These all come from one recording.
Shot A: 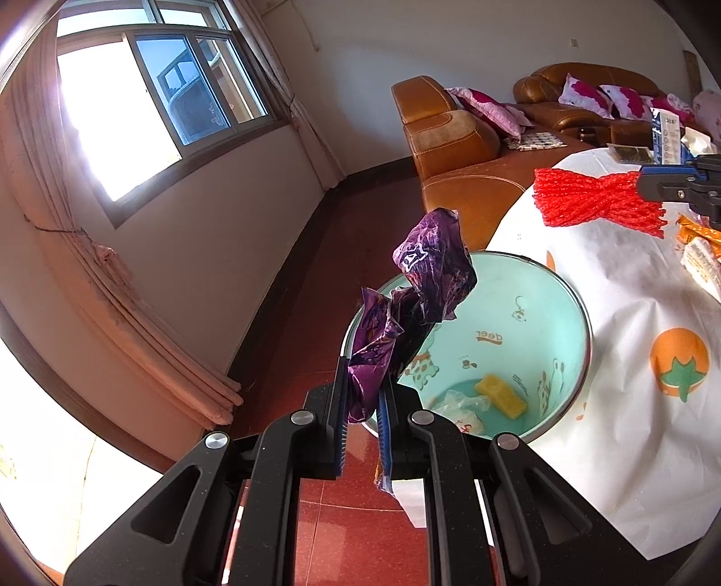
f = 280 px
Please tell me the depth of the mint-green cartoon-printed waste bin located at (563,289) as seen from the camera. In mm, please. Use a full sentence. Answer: The depth at the mint-green cartoon-printed waste bin located at (563,289) is 203mm.
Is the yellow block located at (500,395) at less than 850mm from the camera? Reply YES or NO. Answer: YES
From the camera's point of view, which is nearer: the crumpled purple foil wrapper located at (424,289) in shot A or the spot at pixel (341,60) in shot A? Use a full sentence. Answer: Depth-wise, of the crumpled purple foil wrapper located at (424,289) in shot A and the spot at pixel (341,60) in shot A, the nearer is the crumpled purple foil wrapper located at (424,289) in shot A.
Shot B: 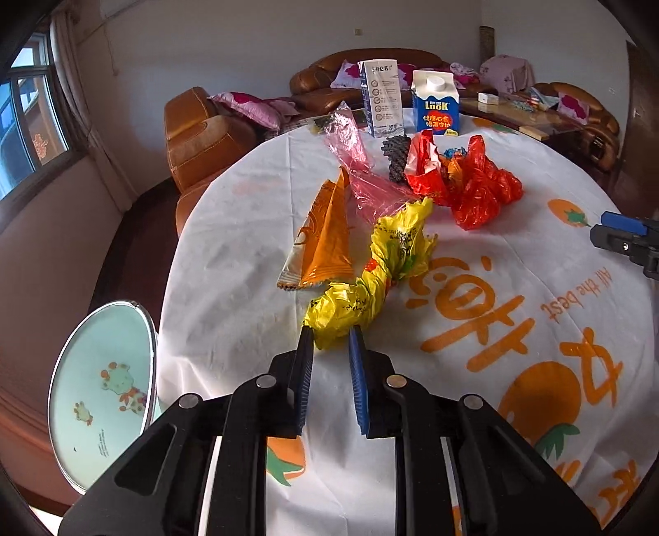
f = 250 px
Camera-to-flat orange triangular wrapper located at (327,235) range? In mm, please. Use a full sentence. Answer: From where the picture was taken, the flat orange triangular wrapper located at (327,235) is about 173mm away.
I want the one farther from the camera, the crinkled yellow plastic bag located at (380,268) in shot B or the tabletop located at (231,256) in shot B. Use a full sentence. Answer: Measured from the camera, the farther of the crinkled yellow plastic bag located at (380,268) in shot B and the tabletop located at (231,256) in shot B is the tabletop.
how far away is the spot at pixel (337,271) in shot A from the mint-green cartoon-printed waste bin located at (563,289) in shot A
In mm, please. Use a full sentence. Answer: The distance from the mint-green cartoon-printed waste bin located at (563,289) in shot A to the spot at pixel (337,271) in shot A is 1459mm.
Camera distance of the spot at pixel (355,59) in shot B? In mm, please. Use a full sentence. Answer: The picture puts the spot at pixel (355,59) in shot B at a depth of 1902mm.
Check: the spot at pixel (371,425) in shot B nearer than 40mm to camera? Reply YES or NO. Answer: NO
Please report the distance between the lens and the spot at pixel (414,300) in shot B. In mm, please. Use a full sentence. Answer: The distance from the camera to the spot at pixel (414,300) in shot B is 148mm.
